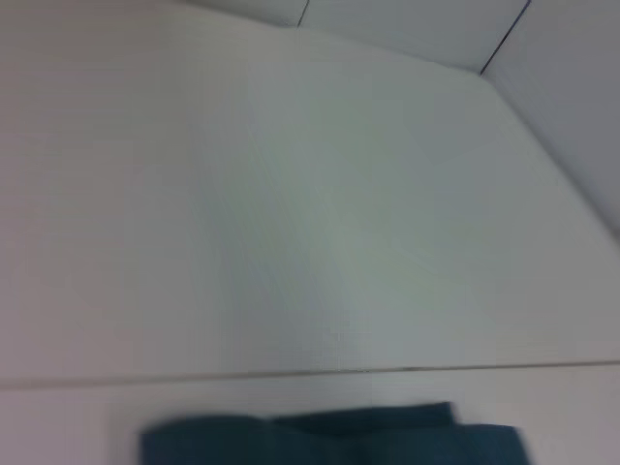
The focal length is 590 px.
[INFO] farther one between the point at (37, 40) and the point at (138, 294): point at (37, 40)
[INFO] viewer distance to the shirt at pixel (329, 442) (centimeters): 40.6
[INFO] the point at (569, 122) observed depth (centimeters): 89.0
